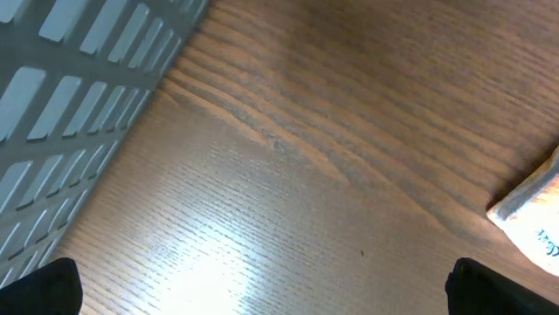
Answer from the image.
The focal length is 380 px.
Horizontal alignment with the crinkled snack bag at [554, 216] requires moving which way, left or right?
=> right
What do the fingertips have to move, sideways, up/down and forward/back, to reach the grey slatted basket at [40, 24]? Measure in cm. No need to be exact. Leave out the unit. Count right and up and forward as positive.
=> -7, +6, +5
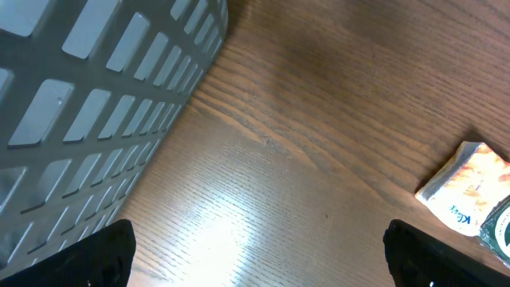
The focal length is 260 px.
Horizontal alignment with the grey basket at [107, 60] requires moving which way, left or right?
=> left
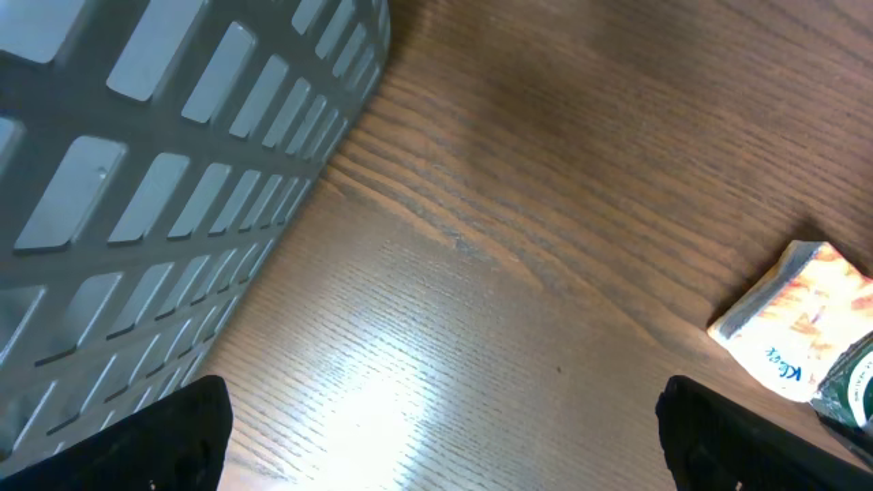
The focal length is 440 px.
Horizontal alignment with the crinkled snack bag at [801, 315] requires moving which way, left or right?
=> right
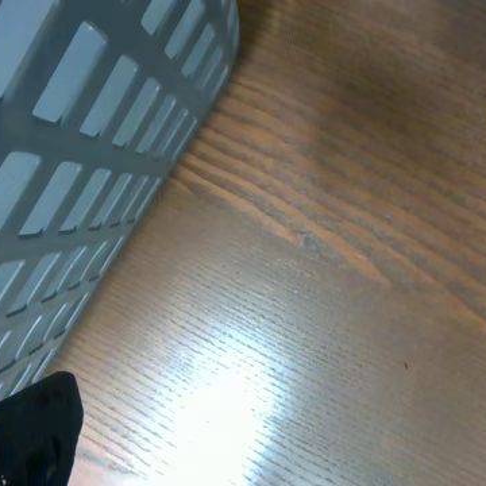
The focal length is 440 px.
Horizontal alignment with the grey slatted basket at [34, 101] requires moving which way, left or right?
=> left
